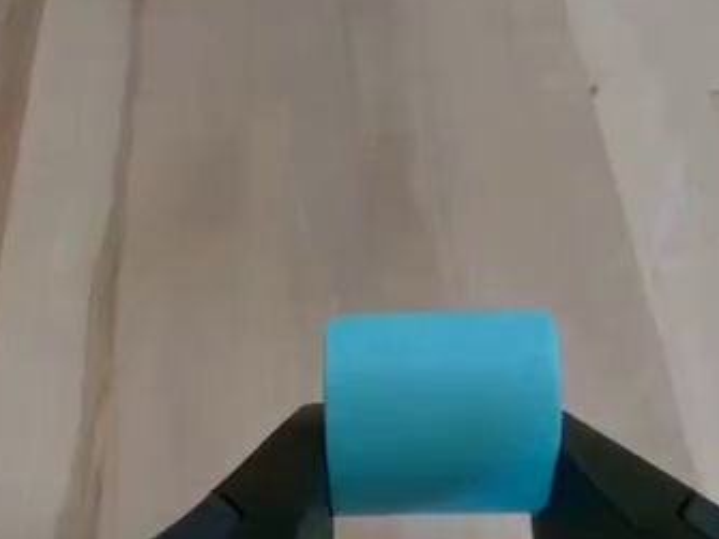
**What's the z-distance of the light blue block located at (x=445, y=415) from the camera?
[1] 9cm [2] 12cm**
[1]

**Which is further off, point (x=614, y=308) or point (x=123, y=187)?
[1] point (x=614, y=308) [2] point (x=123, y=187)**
[2]

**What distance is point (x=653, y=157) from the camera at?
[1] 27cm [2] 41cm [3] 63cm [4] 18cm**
[1]

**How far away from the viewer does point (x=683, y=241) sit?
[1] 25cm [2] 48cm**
[1]

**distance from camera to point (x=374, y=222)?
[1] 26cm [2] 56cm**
[1]

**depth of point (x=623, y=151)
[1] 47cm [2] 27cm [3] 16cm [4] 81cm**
[2]

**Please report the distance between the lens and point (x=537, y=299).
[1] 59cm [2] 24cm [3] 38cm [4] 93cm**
[2]

